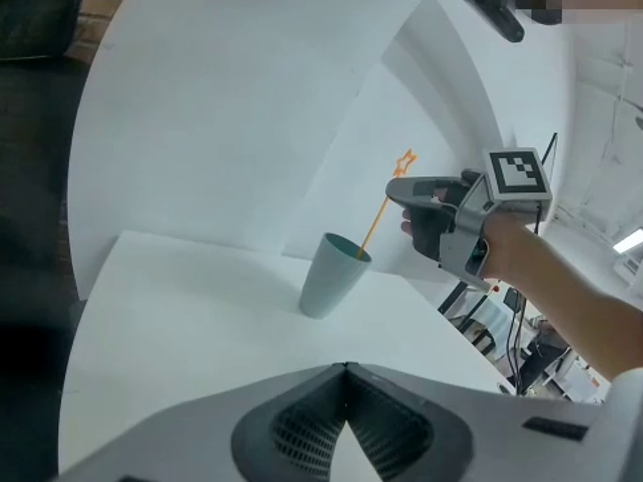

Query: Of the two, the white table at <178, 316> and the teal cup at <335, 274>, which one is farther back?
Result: The teal cup.
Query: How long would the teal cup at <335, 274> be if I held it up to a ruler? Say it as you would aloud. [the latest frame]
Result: Thirteen centimetres.
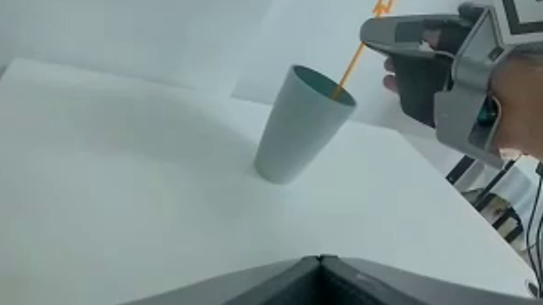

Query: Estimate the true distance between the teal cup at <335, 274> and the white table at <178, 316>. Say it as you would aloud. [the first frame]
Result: Twenty centimetres.
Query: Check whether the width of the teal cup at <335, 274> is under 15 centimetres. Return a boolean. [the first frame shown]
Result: True
